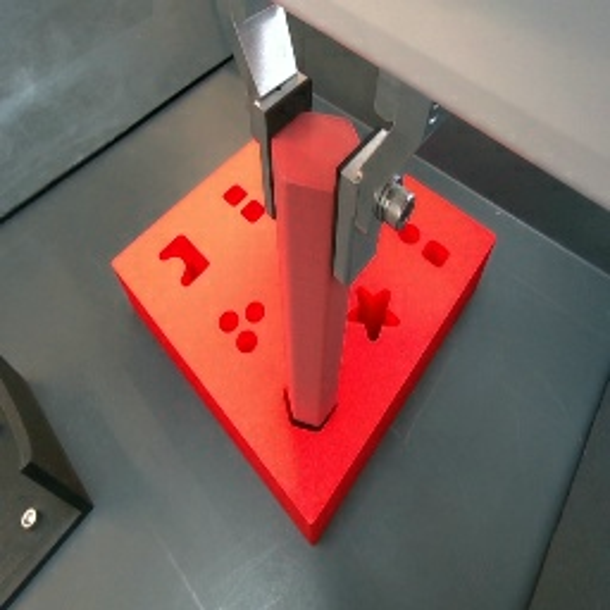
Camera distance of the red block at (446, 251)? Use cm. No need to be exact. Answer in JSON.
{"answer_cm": 30}
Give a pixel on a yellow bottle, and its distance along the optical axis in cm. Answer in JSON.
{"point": null, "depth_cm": null}
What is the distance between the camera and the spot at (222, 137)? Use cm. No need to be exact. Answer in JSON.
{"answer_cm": 46}
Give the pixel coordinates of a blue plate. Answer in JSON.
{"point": null}
